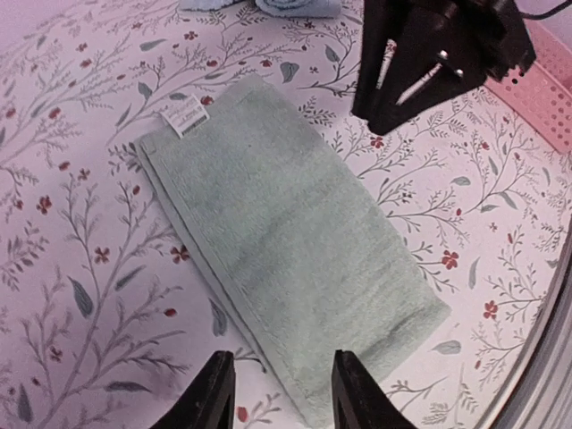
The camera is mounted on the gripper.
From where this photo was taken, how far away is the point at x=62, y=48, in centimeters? 27.8
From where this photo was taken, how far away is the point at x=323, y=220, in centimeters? 22.7
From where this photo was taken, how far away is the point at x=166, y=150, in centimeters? 23.7
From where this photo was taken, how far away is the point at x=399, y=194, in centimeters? 24.5
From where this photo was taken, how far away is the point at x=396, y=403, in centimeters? 18.1
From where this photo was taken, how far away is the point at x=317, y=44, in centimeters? 31.0
